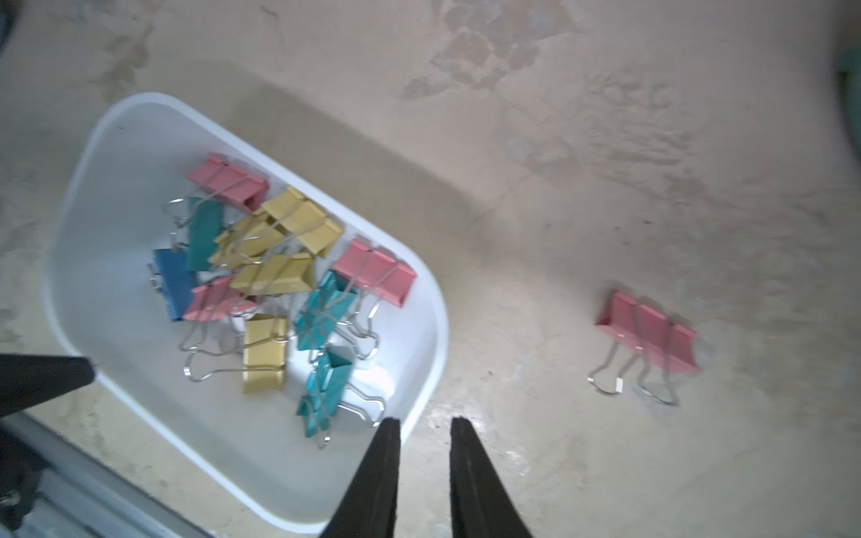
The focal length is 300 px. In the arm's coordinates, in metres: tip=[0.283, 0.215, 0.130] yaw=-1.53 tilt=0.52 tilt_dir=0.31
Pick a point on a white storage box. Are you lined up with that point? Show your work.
White storage box: pixel (237, 434)
Spot straight below the gripper: (443, 379)
Offset right in the picture ≈ -0.135 m
Offset up in the picture ≈ -0.049 m
Picture right, in the arm's axes = (cos(yaw), sin(yaw)) = (cos(-1.53), sin(-1.53)) = (0.041, -0.999)
Picture up, in the arm's axes = (-sin(yaw), cos(yaw)) = (0.999, 0.041)
Move = offset right × picture right + offset up × picture up = -0.135 × (0.041, -0.999) + (-0.049) × (0.999, 0.041) = (-0.054, 0.133) m
Target = tip + move = (0.283, 0.215) + (-0.054, 0.133) = (0.229, 0.348) m
Distance to move = √((-0.054)² + 0.133²) = 0.144 m
Lined up (within 0.02 m)? 0.144 ≥ 0.02, so no
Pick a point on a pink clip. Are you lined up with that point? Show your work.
Pink clip: pixel (240, 189)
Spot straight below the gripper: (443, 379)
Offset right in the picture ≈ -0.155 m
Offset up in the picture ≈ 0.106 m
Picture right, in the arm's axes = (cos(yaw), sin(yaw)) = (cos(-1.53), sin(-1.53)) = (0.041, -0.999)
Picture up, in the arm's axes = (-sin(yaw), cos(yaw)) = (0.999, 0.041)
Move = offset right × picture right + offset up × picture up = -0.155 × (0.041, -0.999) + 0.106 × (0.999, 0.041) = (0.100, 0.159) m
Target = tip + move = (0.283, 0.215) + (0.100, 0.159) = (0.383, 0.374) m
Distance to move = √(0.100² + 0.159²) = 0.188 m
Lined up (within 0.02 m)? 0.188 ≥ 0.02, so no
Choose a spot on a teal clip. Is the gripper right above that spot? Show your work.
Teal clip: pixel (207, 211)
Spot straight below the gripper: (443, 379)
Offset right in the picture ≈ -0.182 m
Offset up in the picture ≈ 0.092 m
Picture right, in the arm's axes = (cos(yaw), sin(yaw)) = (cos(-1.53), sin(-1.53)) = (0.041, -0.999)
Picture up, in the arm's axes = (-sin(yaw), cos(yaw)) = (0.999, 0.041)
Move = offset right × picture right + offset up × picture up = -0.182 × (0.041, -0.999) + 0.092 × (0.999, 0.041) = (0.084, 0.186) m
Target = tip + move = (0.283, 0.215) + (0.084, 0.186) = (0.367, 0.401) m
Distance to move = √(0.084² + 0.186²) = 0.204 m
Lined up (within 0.02 m)? 0.204 ≥ 0.02, so no
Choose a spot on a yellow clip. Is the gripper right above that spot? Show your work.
Yellow clip: pixel (285, 273)
Spot straight below the gripper: (443, 379)
Offset right in the picture ≈ -0.117 m
Offset up in the picture ≈ 0.049 m
Picture right, in the arm's axes = (cos(yaw), sin(yaw)) = (cos(-1.53), sin(-1.53)) = (0.041, -0.999)
Picture up, in the arm's axes = (-sin(yaw), cos(yaw)) = (0.999, 0.041)
Move = offset right × picture right + offset up × picture up = -0.117 × (0.041, -0.999) + 0.049 × (0.999, 0.041) = (0.044, 0.119) m
Target = tip + move = (0.283, 0.215) + (0.044, 0.119) = (0.327, 0.334) m
Distance to move = √(0.044² + 0.119²) = 0.127 m
Lined up (within 0.02 m)? 0.127 ≥ 0.02, so no
